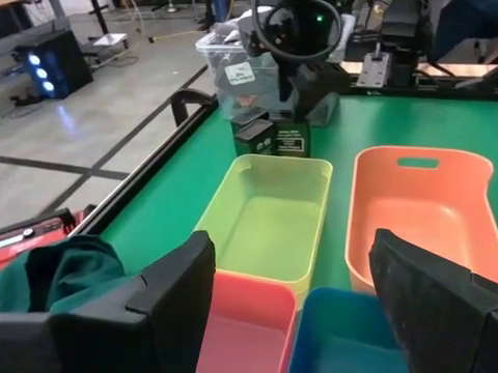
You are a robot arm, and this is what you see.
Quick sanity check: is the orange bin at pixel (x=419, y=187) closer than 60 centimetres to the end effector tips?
yes
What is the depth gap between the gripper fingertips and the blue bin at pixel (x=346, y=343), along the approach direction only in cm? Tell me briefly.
14.5 centimetres from the fingertips.
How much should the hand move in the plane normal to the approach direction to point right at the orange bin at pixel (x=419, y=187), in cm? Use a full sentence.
It's 18.7 centimetres right and 8.3 centimetres down in the gripper's frame.
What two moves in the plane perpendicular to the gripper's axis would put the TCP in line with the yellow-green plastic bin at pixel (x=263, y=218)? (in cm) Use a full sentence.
It's 0.8 centimetres left and 13.2 centimetres down in the gripper's frame.
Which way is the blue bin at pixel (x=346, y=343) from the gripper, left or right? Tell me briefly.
Hmm, right.
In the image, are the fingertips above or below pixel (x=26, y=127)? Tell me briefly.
In the image, the fingertips are below pixel (x=26, y=127).
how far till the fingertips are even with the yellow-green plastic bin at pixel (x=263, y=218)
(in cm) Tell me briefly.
31.4 centimetres in the pointing direction.
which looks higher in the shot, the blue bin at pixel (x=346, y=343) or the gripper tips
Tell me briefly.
In the shot, the gripper tips appear higher than the blue bin at pixel (x=346, y=343).
